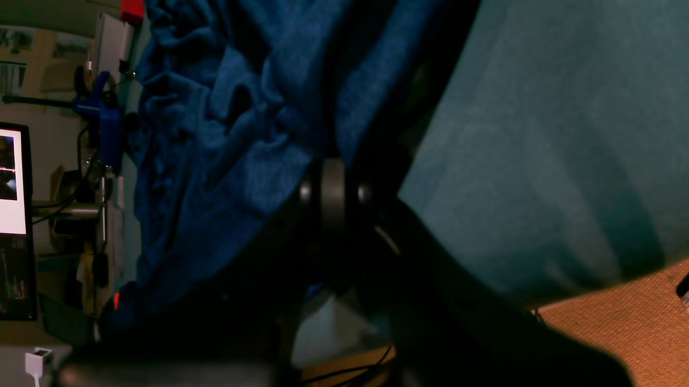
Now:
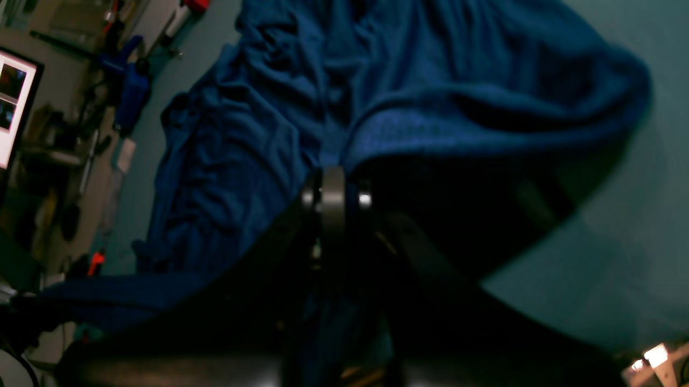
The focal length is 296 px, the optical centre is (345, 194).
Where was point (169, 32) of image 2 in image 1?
[122, 56]
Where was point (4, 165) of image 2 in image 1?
[23, 233]
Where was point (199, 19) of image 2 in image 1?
[140, 31]
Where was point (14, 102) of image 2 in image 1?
[12, 168]
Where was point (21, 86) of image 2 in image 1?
[13, 152]
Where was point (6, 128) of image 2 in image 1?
[13, 195]
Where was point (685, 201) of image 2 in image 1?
out of view
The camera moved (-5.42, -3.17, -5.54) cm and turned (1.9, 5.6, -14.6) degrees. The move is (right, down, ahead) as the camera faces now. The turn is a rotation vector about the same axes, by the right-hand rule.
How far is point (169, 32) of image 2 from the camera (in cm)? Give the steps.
Same point in image 1: (122, 56)
Lens distortion: small
Without the rotation = (122, 56) rotated by (-1.9, -5.6, 14.6) degrees = (123, 0)
Disparity in x = 123 - 169 = -46 px
Pixels from centre = 123 - 345 = -222 px
Depth = (focal length · move right - pixels from centre · move ahead) / disparity = (296 · (-5.42) - (-222) · (-5.54)) / (-46) = (-1604.32 - 1229.88) / (-46) = -2834.2 / (-46) = 61.6 cm
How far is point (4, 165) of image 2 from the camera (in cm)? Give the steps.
Same point in image 1: (23, 233)
Lens distortion: too large to triangulate
Depth ≈ 76.4 cm
